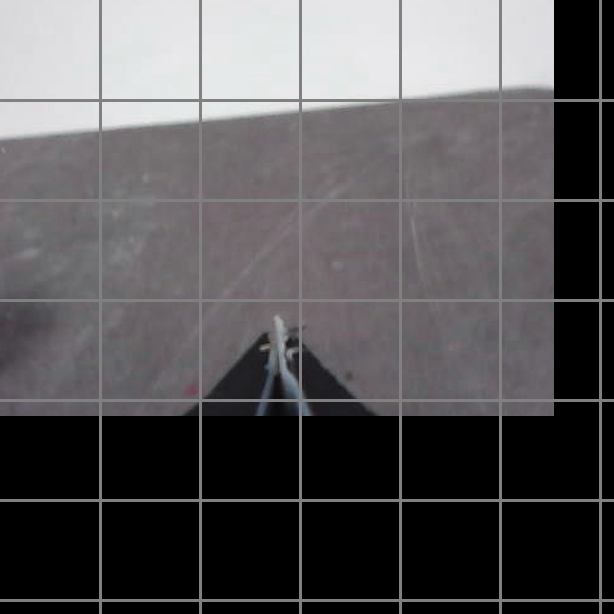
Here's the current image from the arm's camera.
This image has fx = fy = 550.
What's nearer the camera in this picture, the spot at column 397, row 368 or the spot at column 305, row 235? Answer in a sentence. In the comparison between the spot at column 397, row 368 and the spot at column 305, row 235, the closer to the camera is the spot at column 397, row 368.
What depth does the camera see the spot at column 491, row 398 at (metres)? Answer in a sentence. From where the picture was taken, the spot at column 491, row 398 is about 0.292 m away.
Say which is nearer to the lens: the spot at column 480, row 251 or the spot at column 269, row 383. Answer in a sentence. From the camera's viewpoint, the closer of the spot at column 480, row 251 and the spot at column 269, row 383 is the spot at column 269, row 383.
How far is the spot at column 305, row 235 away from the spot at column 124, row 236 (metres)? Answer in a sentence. The 3D distance between the spot at column 305, row 235 and the spot at column 124, row 236 comes to 0.160 m.
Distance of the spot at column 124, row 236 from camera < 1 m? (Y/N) Y
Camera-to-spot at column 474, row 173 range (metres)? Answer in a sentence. The scene depth at the spot at column 474, row 173 is 0.544 m.
